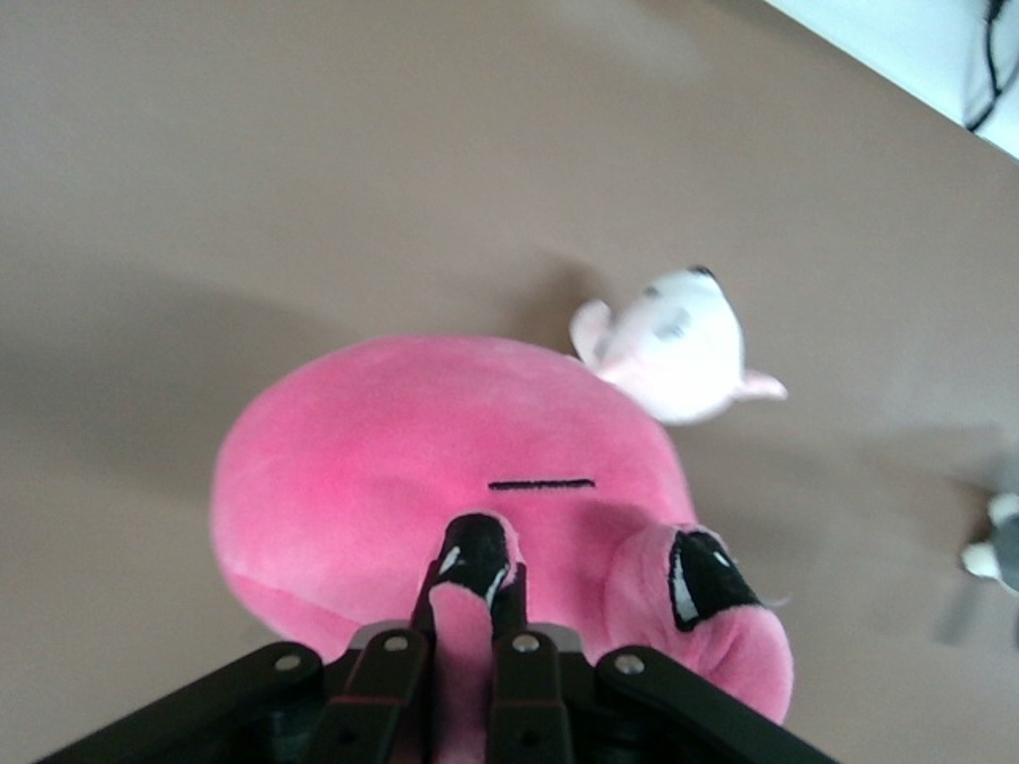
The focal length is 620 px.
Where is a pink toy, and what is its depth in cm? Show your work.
Location: (398, 436)
Opposite edges: (218, 471), (718, 540)
Size in the image = sqrt((718 - 218)^2 + (540 - 471)^2) = 505 px
Physical size: about 14.2 cm
Distance from the camera = focal length * physical size / size in the image = 620 * 14.2 / 505 = 17.4 cm
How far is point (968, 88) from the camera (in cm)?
63.9
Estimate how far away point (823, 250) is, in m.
0.62
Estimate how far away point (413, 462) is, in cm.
17.6
